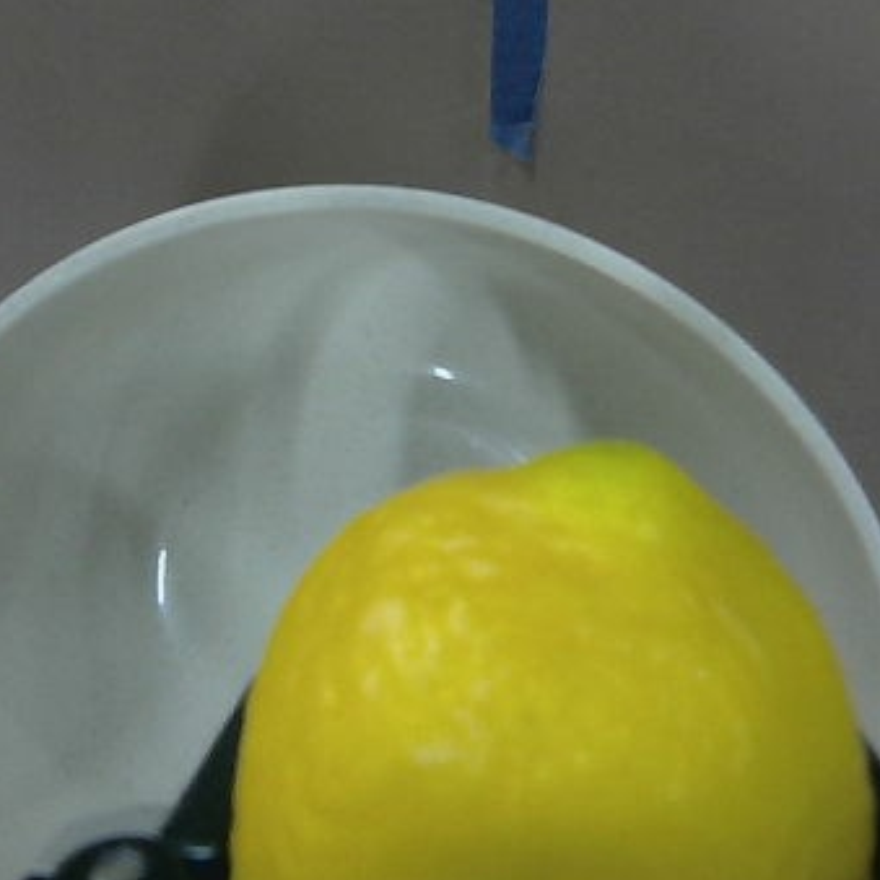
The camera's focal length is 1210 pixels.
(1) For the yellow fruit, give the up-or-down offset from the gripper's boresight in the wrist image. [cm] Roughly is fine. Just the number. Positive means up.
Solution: +2
